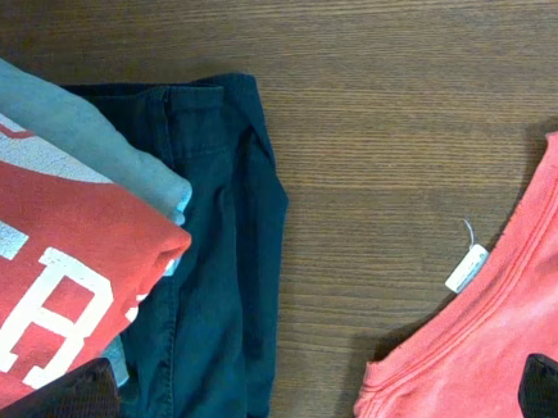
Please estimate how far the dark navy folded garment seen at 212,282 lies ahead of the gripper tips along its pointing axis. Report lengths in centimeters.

~12.9 cm.

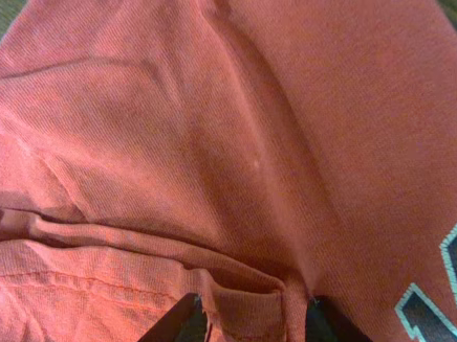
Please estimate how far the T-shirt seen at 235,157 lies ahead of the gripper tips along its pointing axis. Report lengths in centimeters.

~3.2 cm.

